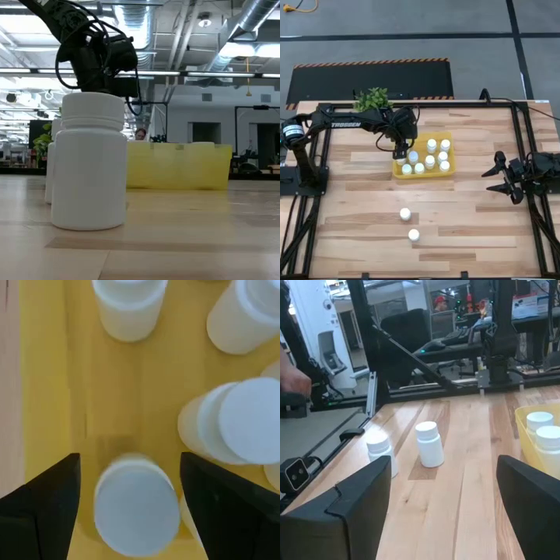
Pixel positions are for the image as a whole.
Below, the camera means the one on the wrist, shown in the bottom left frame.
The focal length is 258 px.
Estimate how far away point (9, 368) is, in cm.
18.6
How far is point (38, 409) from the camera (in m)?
0.183
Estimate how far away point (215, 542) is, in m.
0.077
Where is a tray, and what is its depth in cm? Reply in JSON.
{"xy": [93, 378], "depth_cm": 18.1}
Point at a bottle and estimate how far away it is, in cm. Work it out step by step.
Pixel: (135, 508)
Edges: (94, 505), (178, 505)
Apparent size = 178 − 94 = 84 px
Physical size ≈ 3.4 cm
Depth = focal length × physical size ÷ apparent size = 258 × 3.4 ÷ 84 = 10.4 cm
